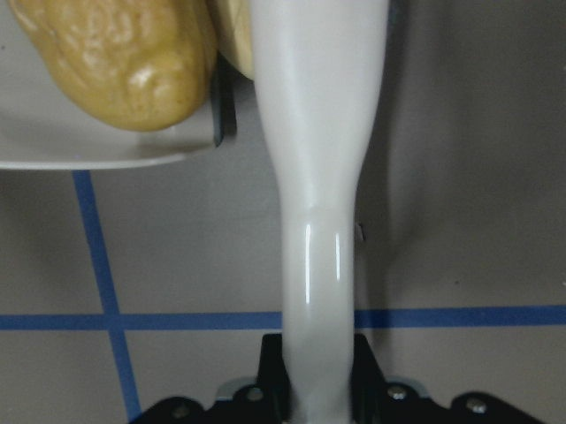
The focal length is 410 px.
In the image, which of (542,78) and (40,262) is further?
(40,262)

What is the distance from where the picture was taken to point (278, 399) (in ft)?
0.42

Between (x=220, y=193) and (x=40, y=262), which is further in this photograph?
(x=40, y=262)

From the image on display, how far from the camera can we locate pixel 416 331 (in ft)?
0.65

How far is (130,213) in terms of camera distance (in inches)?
8.18

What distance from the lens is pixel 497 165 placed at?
174 mm

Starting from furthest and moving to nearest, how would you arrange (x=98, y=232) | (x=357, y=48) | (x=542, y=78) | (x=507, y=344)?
(x=98, y=232) > (x=507, y=344) > (x=542, y=78) > (x=357, y=48)

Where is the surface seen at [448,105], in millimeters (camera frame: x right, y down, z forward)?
(69, -45, 171)

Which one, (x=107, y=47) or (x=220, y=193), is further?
(x=220, y=193)

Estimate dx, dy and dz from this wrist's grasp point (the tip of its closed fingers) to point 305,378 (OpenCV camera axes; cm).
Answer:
(-0.6, -0.7, -3.5)

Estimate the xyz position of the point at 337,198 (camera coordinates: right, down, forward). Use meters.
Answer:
(0.016, -0.004, 0.120)

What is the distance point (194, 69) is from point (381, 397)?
0.372ft

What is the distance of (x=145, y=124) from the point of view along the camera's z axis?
14.0 centimetres

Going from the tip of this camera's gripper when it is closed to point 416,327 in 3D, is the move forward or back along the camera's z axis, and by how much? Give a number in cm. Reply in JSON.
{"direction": "forward", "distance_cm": 3.6}

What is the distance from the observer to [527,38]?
16.1cm

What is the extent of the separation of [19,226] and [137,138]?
9.4 centimetres

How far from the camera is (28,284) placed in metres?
0.23

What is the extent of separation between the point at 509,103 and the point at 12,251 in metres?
0.26

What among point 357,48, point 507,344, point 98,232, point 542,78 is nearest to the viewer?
point 357,48

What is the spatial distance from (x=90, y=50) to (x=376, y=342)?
0.17 metres

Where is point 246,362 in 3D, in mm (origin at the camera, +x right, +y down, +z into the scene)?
(-20, 79, 217)

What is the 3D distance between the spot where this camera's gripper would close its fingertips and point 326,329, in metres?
0.04

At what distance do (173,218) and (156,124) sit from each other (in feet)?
0.24

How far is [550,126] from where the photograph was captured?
167 mm

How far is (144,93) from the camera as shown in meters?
0.13

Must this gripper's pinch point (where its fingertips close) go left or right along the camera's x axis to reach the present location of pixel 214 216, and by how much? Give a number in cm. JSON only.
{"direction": "left", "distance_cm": 4.6}

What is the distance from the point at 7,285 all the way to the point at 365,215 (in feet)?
0.66
